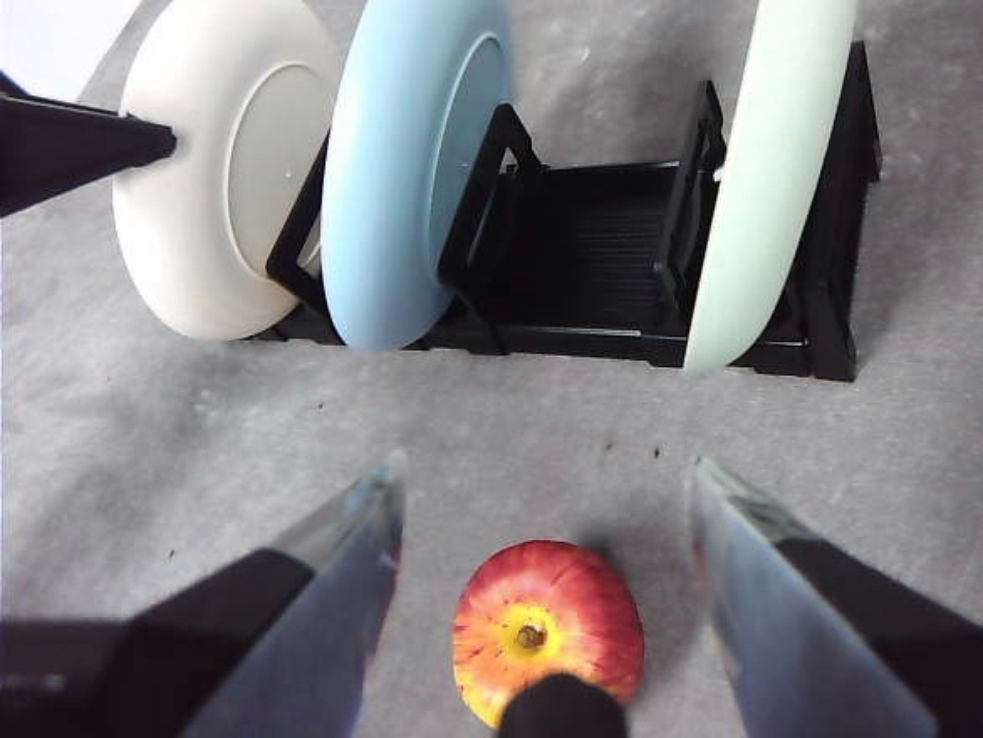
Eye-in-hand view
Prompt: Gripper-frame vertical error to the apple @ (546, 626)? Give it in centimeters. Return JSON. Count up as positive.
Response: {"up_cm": -12.5}

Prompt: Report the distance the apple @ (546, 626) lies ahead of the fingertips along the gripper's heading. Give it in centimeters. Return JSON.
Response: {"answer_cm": 10.1}

